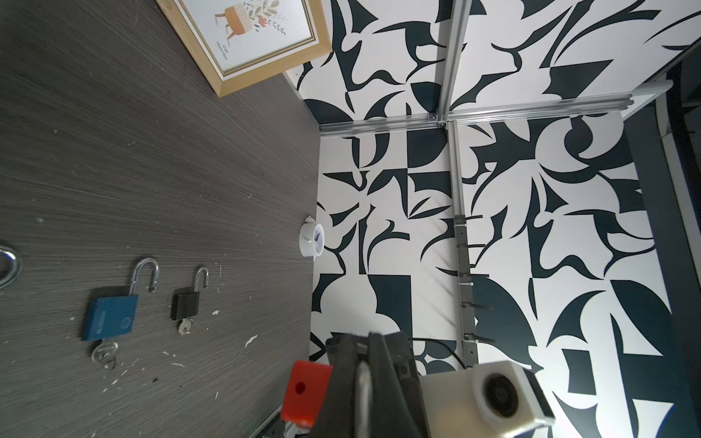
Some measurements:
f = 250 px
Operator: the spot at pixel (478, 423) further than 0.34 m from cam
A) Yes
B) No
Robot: B
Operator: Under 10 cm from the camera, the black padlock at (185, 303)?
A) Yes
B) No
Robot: B
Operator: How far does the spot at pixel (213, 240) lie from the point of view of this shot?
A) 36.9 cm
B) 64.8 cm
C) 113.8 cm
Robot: A
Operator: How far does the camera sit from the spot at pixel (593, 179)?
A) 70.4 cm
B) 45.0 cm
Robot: A
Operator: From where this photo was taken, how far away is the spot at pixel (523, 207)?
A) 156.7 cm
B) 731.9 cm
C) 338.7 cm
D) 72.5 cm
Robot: D
